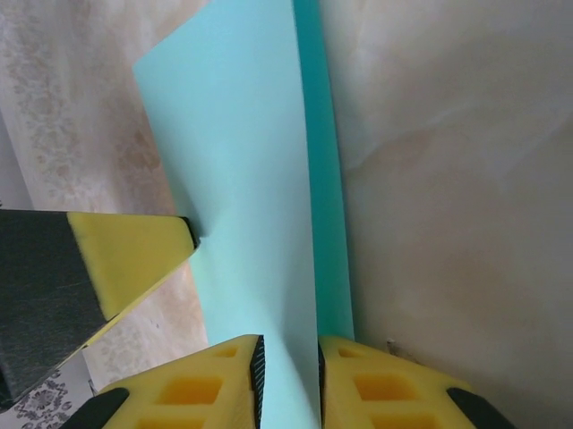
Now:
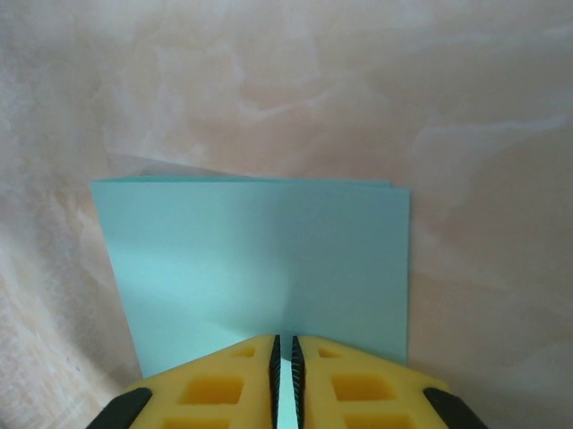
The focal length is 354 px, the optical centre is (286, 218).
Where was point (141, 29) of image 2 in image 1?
out of view
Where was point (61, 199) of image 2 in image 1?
[121, 166]
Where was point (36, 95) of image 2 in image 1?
[98, 93]
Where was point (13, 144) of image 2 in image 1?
[96, 144]
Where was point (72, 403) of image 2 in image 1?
hidden
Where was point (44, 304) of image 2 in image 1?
hidden
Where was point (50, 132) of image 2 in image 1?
[108, 115]
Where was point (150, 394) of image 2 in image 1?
on the gripper
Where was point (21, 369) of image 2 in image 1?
[134, 361]
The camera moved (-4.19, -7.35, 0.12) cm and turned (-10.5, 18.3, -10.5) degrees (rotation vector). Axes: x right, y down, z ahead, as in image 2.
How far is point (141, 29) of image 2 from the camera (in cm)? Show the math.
Match in image 1: out of view, so can't triangulate
Estimated depth ≈ 9.2 cm
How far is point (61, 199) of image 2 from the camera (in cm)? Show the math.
Match in image 1: (121, 166)
Lens distortion: small
With the camera's turn undone = (121, 166) rotated by (10.5, -18.3, 10.5) degrees = (-40, 23)
Disparity in y = 23 - 199 = -176 px
Pixels from centre = 23 - 218 = -195 px
Depth = (focal length × move down - pixels from centre × move ahead) / disparity = (354 × (-7.35) - (-195) × 0.12) / (-176) = (-2601.9 - (-23.4)) / (-176) = -2578.5 / (-176) = 14.7 cm
